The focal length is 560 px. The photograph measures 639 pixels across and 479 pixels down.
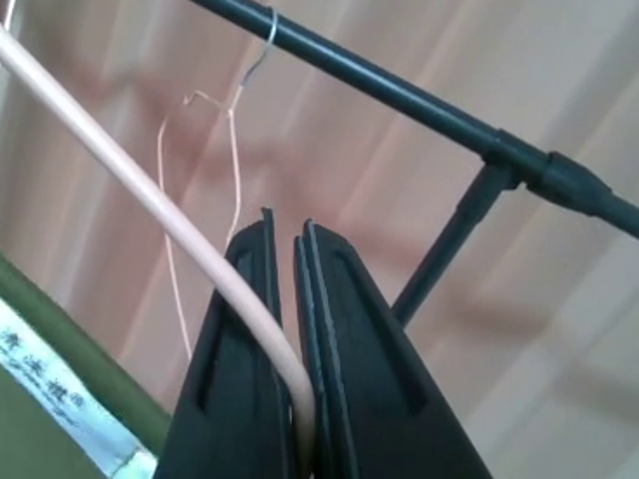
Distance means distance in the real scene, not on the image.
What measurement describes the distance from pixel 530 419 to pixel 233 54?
601 millimetres

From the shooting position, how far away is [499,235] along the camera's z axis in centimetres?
68.0

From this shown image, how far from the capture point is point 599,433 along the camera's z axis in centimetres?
78.3

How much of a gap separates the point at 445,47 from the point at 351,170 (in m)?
0.158

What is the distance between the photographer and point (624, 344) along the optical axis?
2.384ft

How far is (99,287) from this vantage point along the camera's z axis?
0.753 metres

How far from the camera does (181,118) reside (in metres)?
0.643

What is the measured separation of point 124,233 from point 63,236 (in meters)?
0.090

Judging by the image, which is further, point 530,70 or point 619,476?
point 619,476

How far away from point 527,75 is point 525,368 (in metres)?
0.368

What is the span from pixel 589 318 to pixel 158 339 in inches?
21.93

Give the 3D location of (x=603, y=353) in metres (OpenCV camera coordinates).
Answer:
(0.344, 0.141, 0.734)

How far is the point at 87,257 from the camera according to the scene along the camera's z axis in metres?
0.734

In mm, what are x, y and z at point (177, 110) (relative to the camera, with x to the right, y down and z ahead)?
(-163, -148, 640)

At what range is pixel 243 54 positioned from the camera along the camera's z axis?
2.011 ft

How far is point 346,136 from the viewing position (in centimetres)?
64.4

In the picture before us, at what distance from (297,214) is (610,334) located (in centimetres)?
40.2

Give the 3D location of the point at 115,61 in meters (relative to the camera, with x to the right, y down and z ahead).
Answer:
(-0.232, -0.202, 0.626)

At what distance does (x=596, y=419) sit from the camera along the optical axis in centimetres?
77.6
